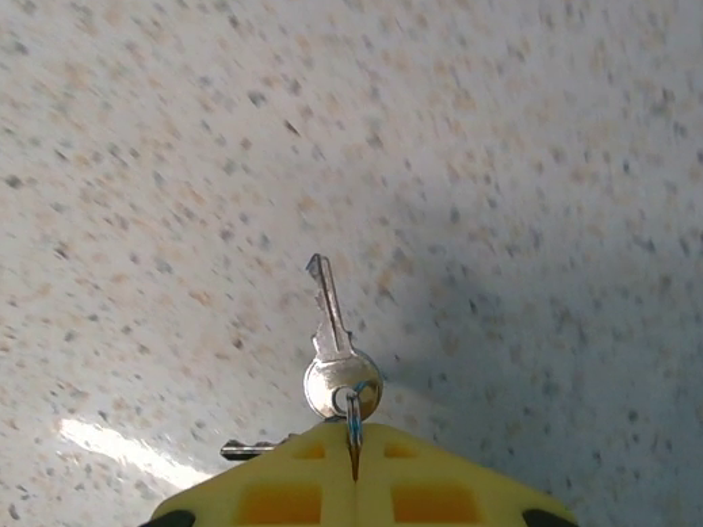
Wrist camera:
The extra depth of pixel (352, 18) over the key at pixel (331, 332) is 2.8 centimeters.
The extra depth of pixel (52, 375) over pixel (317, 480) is 6.5 centimeters.
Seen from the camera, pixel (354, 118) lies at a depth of 12.8 centimeters.
